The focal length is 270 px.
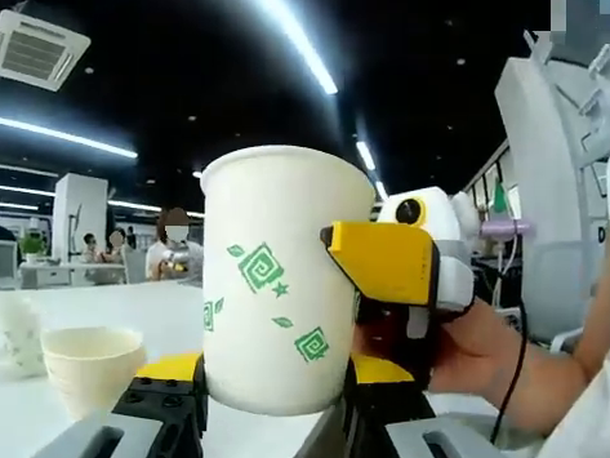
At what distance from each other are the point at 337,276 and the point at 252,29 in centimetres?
241.6

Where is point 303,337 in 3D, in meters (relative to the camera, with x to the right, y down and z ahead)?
(0.000, 0.034, 0.082)

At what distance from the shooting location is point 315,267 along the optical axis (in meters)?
0.087

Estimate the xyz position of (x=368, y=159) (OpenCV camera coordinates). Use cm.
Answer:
(113.2, -122.8, 465.7)

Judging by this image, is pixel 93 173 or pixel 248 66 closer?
pixel 248 66

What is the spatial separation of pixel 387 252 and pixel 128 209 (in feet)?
18.529

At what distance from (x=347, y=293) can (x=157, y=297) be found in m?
0.936

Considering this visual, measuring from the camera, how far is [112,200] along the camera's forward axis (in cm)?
431.4

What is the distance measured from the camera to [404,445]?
0.171ft

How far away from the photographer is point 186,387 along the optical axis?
0.250ft

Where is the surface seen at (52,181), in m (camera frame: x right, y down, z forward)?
(-4.895, -0.977, 3.563)

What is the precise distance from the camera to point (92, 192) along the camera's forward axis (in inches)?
153.93

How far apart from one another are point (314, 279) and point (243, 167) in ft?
0.141

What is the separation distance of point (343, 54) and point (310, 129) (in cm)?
151.0

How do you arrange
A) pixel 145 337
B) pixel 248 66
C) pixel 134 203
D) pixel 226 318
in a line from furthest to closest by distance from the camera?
pixel 134 203 → pixel 248 66 → pixel 145 337 → pixel 226 318

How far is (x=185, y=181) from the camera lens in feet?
16.161

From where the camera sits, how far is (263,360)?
0.261 feet

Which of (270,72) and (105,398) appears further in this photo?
(270,72)

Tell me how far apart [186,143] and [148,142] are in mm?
577

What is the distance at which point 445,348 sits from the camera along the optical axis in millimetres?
168

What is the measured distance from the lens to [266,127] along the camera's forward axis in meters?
3.476

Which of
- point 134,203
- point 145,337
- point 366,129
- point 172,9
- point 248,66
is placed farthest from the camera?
point 134,203

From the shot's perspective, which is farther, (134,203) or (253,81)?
(134,203)
